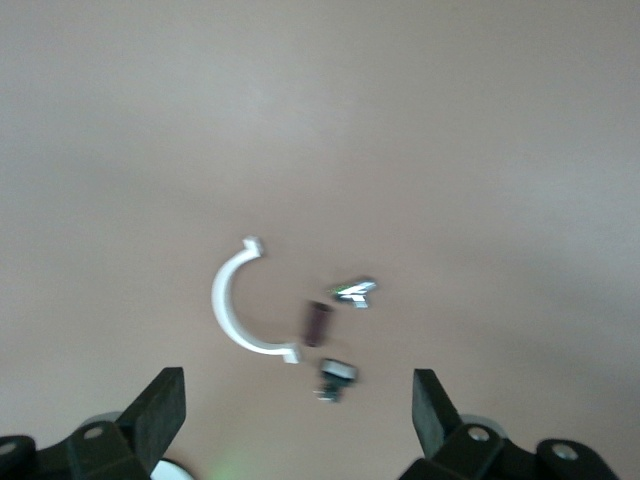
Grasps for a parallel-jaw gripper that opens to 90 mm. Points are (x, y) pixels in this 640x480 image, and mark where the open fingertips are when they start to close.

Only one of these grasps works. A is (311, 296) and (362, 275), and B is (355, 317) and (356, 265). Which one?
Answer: B

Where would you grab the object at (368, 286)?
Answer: [[351, 310], [357, 271]]

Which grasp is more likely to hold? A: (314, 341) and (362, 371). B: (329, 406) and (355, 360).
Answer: B

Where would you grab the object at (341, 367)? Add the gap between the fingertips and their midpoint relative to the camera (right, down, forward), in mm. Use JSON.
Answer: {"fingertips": [[309, 361], [356, 391]], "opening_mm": 86, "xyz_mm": [15, 203, 592]}

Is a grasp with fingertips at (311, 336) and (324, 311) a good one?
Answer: No

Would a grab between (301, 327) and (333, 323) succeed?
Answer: Yes

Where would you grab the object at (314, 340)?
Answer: [[303, 319], [332, 328]]

